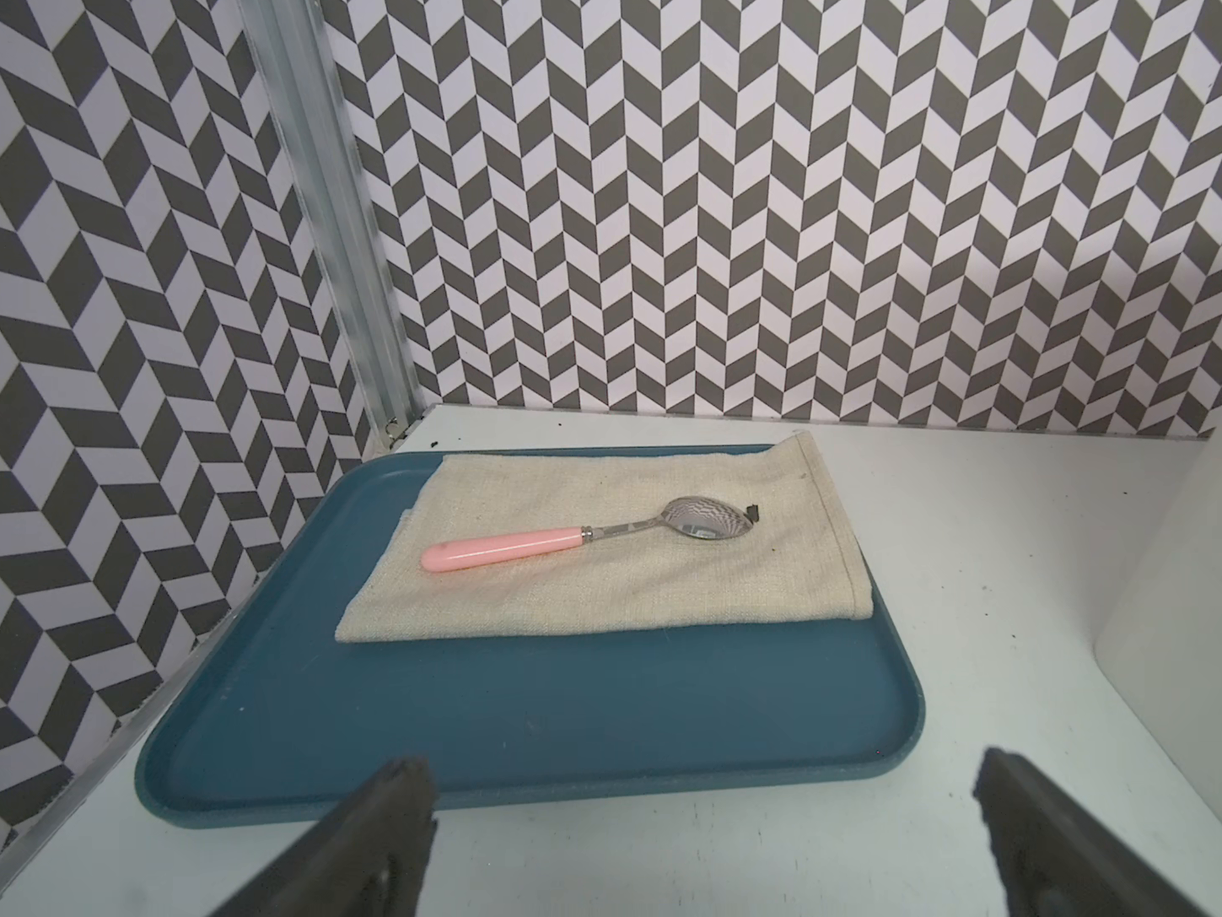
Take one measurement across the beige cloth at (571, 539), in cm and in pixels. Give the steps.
Physical span ≈ 26.5 cm
Opposite edges: (387, 549), (849, 524)
Span in pixels = √((849 − 387)² + (549 − 524)²) = 463 px
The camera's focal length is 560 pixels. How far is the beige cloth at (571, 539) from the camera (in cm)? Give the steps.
Depth = focal length × physical span ÷ span in pixels = 560 × 26.5 ÷ 463 = 32.1 cm
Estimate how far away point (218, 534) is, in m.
0.35
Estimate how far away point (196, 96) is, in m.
0.32
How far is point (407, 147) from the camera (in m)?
0.42
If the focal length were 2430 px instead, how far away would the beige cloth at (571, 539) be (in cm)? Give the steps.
Depth = focal length × physical span ÷ span in pixels = 2430 × 26.5 ÷ 463 = 139.1 cm
